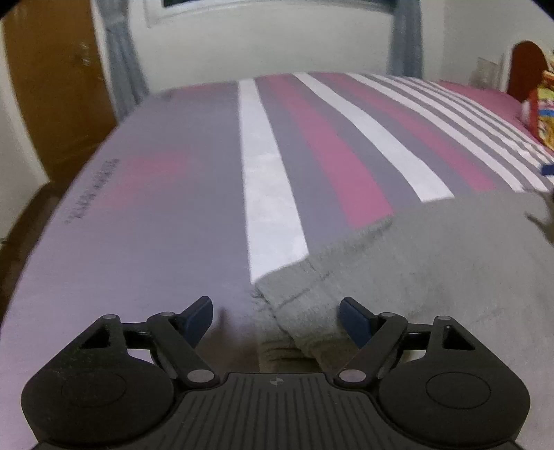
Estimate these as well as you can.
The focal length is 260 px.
dist the spot at 78,112 to the spot at 441,71?
[A] 249.4cm [B] 137.0cm
[A] 249.4cm
Tell me the distance between the spot at 81,151 and the spot at 373,32.
[A] 96.7cm [B] 191.3cm
[B] 191.3cm
Report the point-to-point distance between the spot at 420,100 and the spot at 485,178.
[A] 109.3cm [B] 53.3cm [C] 26.0cm [D] 224.0cm
[C] 26.0cm
Report the depth value at the spot at 420,100.
[A] 205.3cm [B] 39.0cm [C] 118.0cm [D] 67.9cm
[B] 39.0cm
What's the distance from my viewpoint to the spot at 81,151?
[A] 246.2cm [B] 112.7cm
[B] 112.7cm
Please report the distance between the lens and the spot at 373,32.
[A] 242.0cm [B] 348.6cm [C] 116.7cm [D] 168.1cm
[C] 116.7cm
